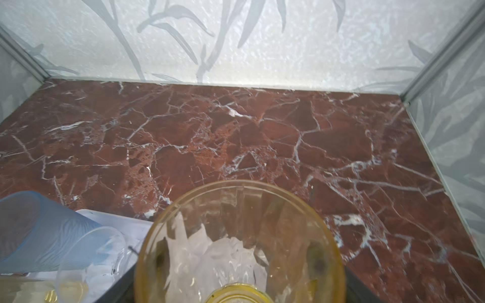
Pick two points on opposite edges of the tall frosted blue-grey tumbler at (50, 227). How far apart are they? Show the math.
Physical size ~ 8.5 cm
Edge pixels: (50, 199), (50, 271)
Size in the image = 271 - 199 = 72 px
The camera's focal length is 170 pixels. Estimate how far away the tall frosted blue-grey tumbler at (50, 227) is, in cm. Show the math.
Depth = focal length * physical size / size in the image = 170 * 8.5 / 72 = 20.1 cm
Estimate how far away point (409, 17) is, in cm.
36.2
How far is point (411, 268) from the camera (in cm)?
26.7
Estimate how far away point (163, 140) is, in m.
0.427
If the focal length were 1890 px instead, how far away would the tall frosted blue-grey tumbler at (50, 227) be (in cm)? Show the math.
Depth = focal length * physical size / size in the image = 1890 * 8.5 / 72 = 223.1 cm
